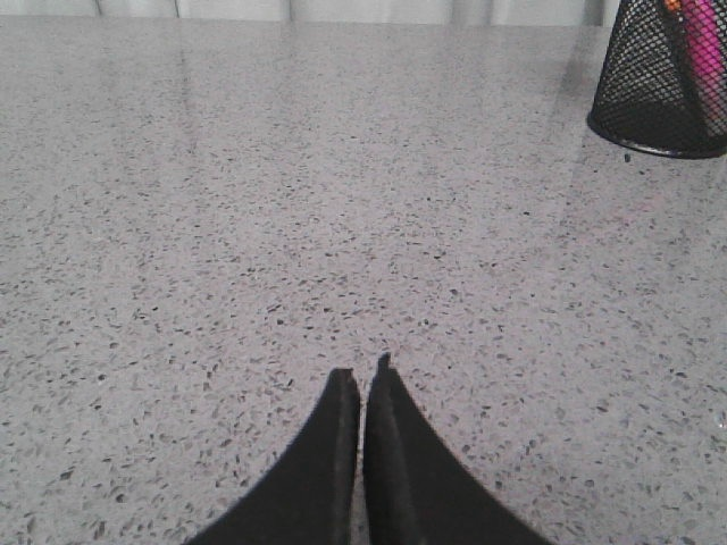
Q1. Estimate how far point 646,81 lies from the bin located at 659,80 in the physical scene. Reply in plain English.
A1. approx 6 mm

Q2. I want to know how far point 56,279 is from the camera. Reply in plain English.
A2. It's about 214 mm away.

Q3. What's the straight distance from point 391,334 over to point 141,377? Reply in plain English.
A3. Somewhere around 82 mm.

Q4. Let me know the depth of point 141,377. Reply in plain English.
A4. It's roughly 175 mm from the lens.

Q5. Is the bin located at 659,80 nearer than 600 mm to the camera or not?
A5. Yes.

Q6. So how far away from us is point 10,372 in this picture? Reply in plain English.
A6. I'd say 176 mm.

